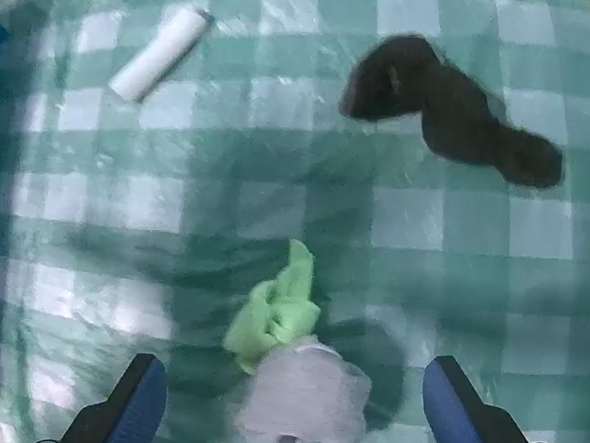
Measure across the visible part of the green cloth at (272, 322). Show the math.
Real span ≈ 5.7 cm
Endpoints: (239, 364), (312, 272)
Apparent span = √((312 − 239)² + (364 − 272)²) = 117 px
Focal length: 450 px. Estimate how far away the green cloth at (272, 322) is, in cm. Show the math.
Depth = focal length × real span / apparent span = 450 × 5.7 / 117 = 21.9 cm
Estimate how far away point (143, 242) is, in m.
0.25
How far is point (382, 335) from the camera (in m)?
0.22
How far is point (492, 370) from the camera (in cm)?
20.3
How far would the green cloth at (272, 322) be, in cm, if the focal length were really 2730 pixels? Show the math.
Depth = focal length × real span / apparent span = 2730 × 5.7 / 117 = 133.0 cm
